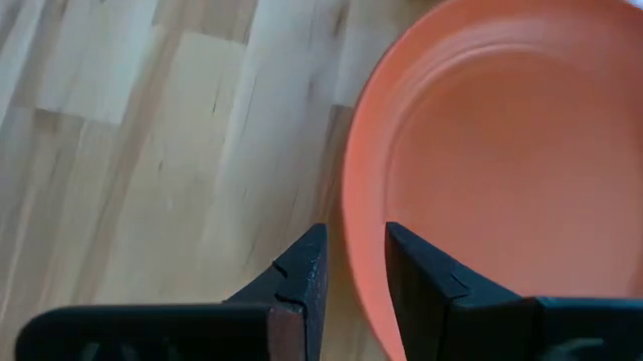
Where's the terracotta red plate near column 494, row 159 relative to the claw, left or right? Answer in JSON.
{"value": "right"}
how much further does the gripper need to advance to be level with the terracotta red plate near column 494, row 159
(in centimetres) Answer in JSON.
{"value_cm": 5.9}
